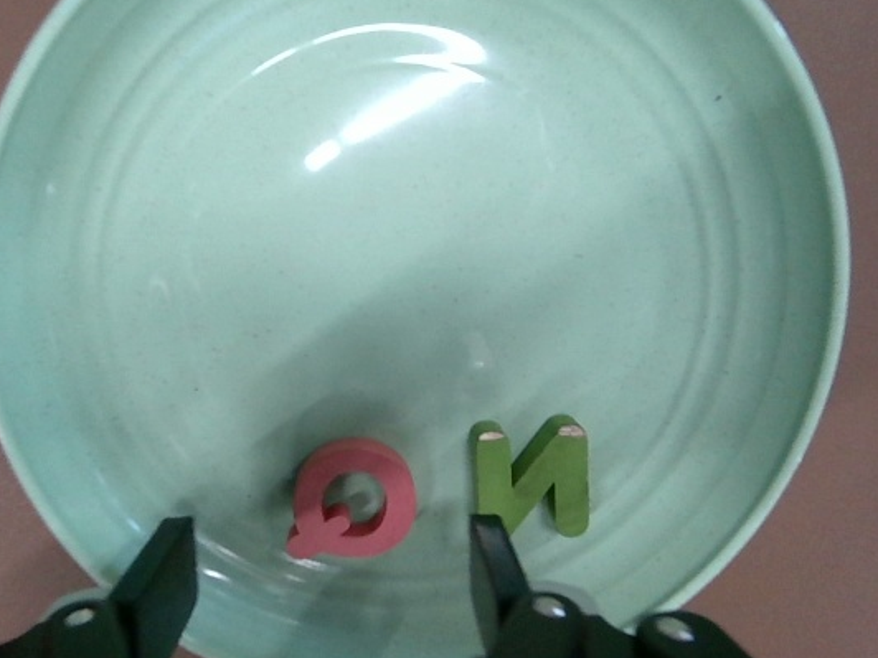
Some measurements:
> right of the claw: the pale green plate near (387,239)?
Yes
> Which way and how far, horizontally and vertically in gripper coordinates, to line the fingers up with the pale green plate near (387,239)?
Right by 14 mm, up by 77 mm
